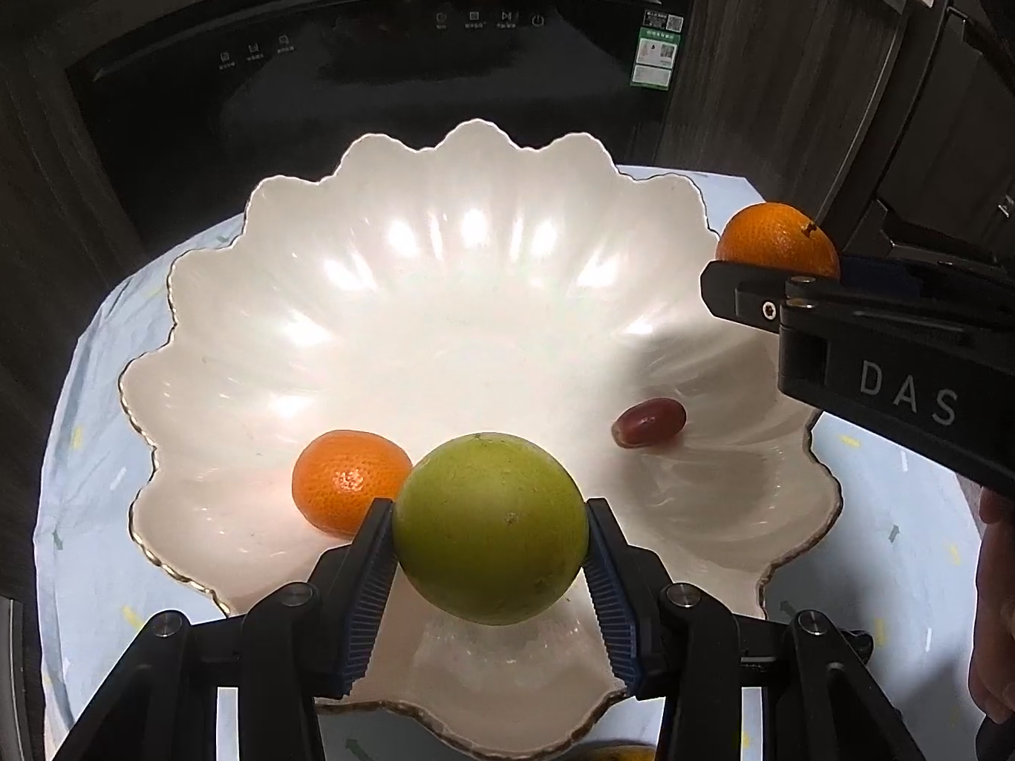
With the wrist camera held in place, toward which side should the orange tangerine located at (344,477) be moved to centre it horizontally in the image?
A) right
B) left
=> A
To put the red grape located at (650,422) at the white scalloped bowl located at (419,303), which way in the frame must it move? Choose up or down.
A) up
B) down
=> A
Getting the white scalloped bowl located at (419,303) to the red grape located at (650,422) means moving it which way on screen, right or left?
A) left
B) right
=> B
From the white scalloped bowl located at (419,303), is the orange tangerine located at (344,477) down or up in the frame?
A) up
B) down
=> B
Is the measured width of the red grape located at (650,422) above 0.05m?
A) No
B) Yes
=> A
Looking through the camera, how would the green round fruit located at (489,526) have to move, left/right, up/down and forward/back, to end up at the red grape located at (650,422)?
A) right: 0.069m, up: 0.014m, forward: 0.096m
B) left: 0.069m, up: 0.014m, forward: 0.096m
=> A
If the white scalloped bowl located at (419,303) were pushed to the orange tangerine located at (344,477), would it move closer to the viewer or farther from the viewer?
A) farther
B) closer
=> B
